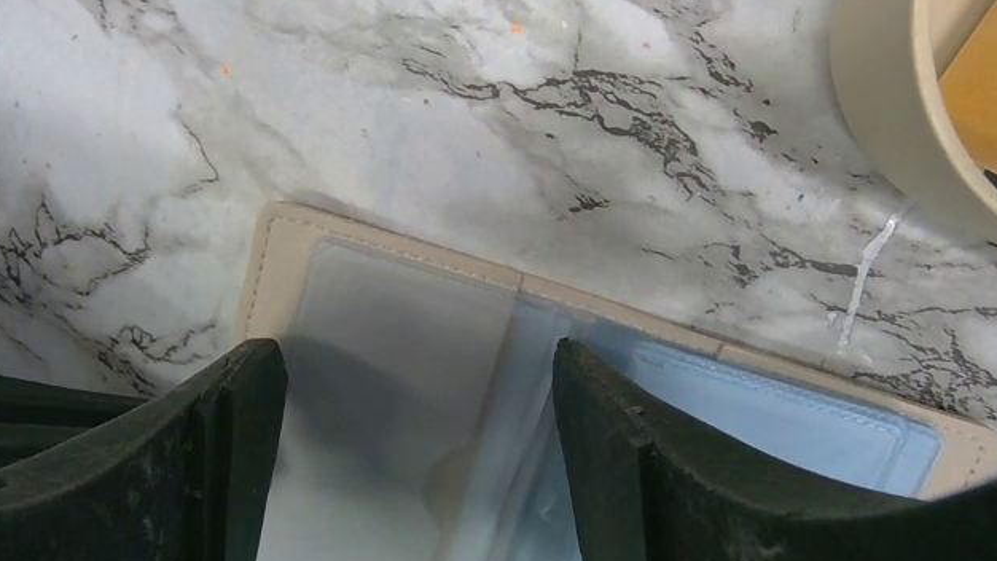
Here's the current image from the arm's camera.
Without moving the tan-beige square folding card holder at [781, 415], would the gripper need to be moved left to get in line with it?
Nope
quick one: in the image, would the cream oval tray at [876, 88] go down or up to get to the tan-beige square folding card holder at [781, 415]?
Down
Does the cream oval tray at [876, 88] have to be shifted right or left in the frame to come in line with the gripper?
Left
